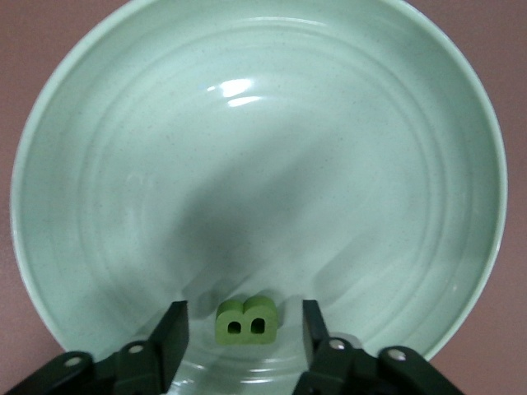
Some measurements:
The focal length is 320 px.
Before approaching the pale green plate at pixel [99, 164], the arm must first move 2.3in to the left and 3.0in up.
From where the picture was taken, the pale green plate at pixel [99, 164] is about 5.2in away.
